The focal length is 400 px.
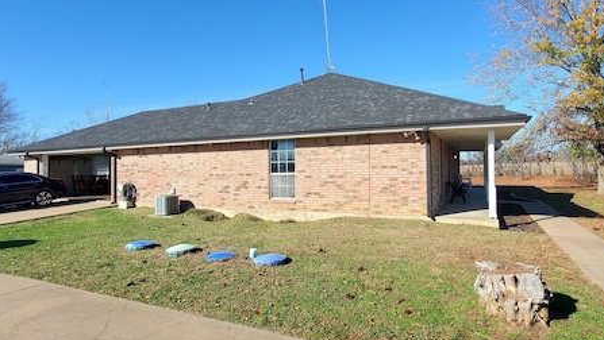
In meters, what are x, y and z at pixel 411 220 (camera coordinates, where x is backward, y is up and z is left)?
(-10.45, -1.29, -2.82)

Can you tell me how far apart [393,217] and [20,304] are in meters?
8.23

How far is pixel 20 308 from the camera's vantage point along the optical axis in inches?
193

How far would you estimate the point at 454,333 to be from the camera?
3.89 meters

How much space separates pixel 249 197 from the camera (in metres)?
12.9

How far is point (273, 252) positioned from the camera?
287 inches

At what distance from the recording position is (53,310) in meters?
4.77

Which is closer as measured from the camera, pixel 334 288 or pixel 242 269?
pixel 334 288

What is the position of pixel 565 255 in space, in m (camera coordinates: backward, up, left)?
(-7.26, -1.52, -4.69)

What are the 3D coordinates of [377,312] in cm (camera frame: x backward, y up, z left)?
(-446, -155, -82)

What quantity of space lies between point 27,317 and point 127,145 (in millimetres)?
11547

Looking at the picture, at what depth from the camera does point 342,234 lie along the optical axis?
904 cm

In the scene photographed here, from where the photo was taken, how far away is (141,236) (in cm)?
935

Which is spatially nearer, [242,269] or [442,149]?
[242,269]

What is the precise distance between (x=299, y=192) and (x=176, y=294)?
7080mm

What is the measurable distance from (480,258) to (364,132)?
4.91 metres

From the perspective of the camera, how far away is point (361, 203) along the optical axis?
11.2 m

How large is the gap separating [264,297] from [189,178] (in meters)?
9.85

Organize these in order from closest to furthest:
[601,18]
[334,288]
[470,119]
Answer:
[334,288], [470,119], [601,18]

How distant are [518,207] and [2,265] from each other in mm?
15544

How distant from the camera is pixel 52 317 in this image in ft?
15.0

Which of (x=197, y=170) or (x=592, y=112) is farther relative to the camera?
(x=592, y=112)

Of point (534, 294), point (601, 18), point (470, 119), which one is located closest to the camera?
point (534, 294)
